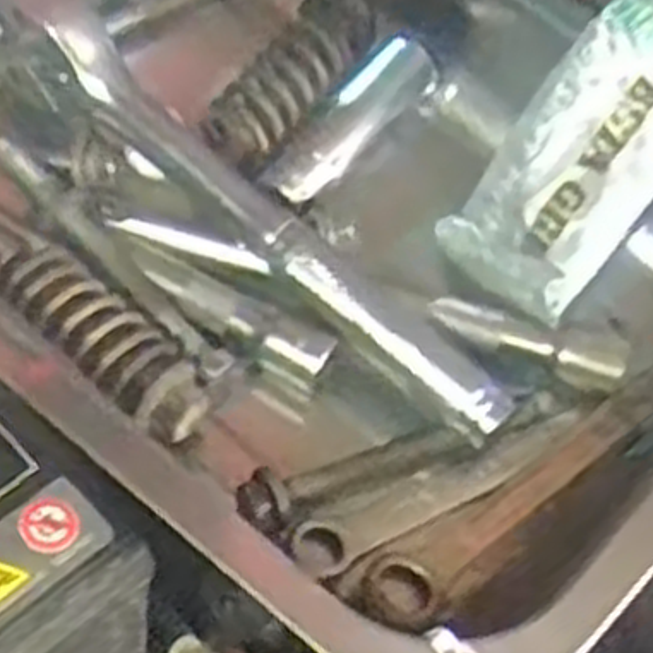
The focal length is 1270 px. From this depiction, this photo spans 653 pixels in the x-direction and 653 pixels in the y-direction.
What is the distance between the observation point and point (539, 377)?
0.347 metres

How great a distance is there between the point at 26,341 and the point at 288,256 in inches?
2.92

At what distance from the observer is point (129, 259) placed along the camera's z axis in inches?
13.40

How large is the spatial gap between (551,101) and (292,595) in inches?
6.08

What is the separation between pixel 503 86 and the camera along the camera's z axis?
0.386 meters

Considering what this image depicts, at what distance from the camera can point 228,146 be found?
0.369m

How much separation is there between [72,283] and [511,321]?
0.381 ft

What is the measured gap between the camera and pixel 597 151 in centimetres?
34.6

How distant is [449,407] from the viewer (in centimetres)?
32.5

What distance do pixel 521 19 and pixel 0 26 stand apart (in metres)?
0.144

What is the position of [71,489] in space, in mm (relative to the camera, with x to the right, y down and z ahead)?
(-63, 40, 306)

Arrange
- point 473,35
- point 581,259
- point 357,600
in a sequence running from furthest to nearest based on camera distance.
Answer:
point 473,35
point 581,259
point 357,600

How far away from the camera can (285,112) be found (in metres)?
0.367

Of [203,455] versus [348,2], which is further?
[348,2]

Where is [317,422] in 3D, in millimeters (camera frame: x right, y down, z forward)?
(-2, 26, 342)

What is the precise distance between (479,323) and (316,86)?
0.272ft

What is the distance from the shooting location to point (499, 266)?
1.148 feet

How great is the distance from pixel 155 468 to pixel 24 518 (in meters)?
0.043

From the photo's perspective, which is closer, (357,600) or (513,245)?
(357,600)

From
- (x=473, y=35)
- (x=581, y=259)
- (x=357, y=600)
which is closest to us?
(x=357, y=600)

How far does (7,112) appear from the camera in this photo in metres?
0.373

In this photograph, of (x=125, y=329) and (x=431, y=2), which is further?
(x=431, y=2)

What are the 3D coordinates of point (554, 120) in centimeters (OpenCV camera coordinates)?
(5.8, -5.2, 34.9)
